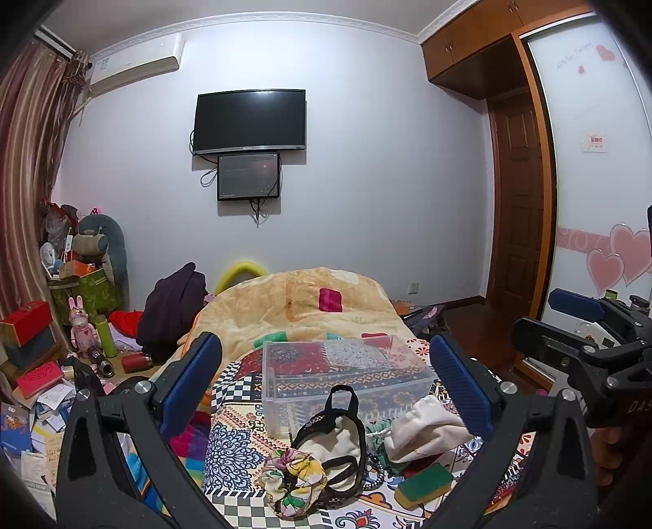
(1) Guess how far the white cloth bag at (424, 423) is from the lens.
Solution: 8.4 inches
(2) which one closer to camera, the spot at (471, 401) or the dark garment at (171, 309)?
Solution: the spot at (471, 401)
(3) Distance, the dark garment at (171, 309) to the white cloth bag at (424, 423)?
Solution: 33.6 inches
(4) Could you estimate how far the folded yellow blanket at (302, 305) is from the camera?
Solution: 33.0 inches
(5) is the spot at (268, 88) nearer to camera compared to the spot at (366, 467)
Solution: no
